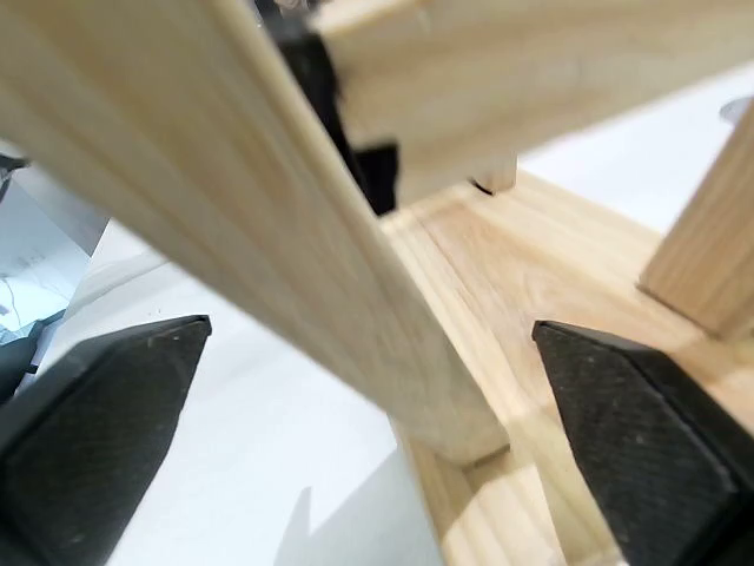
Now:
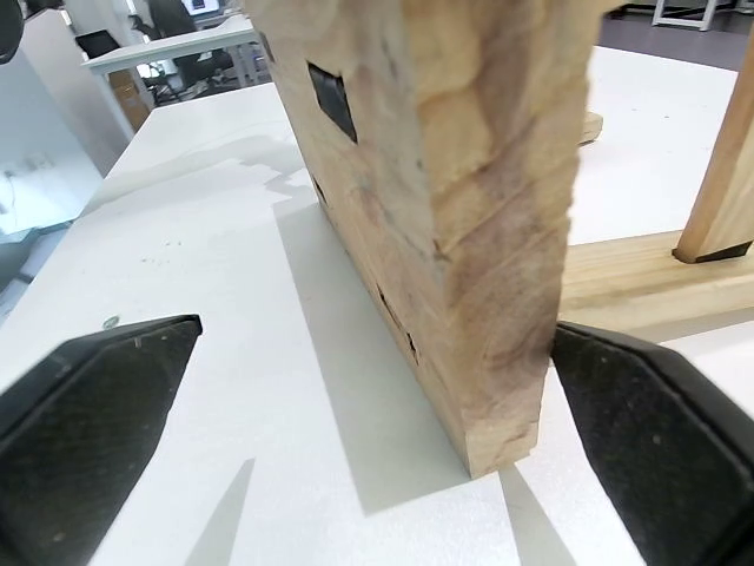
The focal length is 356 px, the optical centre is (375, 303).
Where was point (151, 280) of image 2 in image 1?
hidden
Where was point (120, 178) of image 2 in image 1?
[103, 261]
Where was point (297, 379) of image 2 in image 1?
[274, 405]
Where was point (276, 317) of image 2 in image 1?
[251, 356]
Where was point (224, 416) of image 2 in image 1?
[216, 451]
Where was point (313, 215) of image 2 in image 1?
hidden
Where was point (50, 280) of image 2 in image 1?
hidden
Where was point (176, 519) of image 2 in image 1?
[185, 545]
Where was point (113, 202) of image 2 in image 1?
[100, 284]
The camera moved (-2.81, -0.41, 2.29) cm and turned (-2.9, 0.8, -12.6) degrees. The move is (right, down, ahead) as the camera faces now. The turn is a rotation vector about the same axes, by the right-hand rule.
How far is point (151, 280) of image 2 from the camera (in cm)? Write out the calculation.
In image 1: hidden, so can't triangulate
Depth by eye: about 24.0 cm
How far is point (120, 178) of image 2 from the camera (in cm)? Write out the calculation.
In image 1: (103, 261)
Lens distortion: small
Corrected for the turn = (103, 261) rotated by (2.9, -0.8, 12.6) degrees = (110, 182)
Shift in x = 110 - 120 = -10 px
Pixels from centre = 110 - 375 = -265 px
Depth = (focal length * move right - pixels from centre * move ahead) / shift = (356 * (-2.81) - (-265) * 2.29) / (-10) = (-1000.36 - (-606.85)) / (-10) = -393.51 / (-10) = 39.4 cm
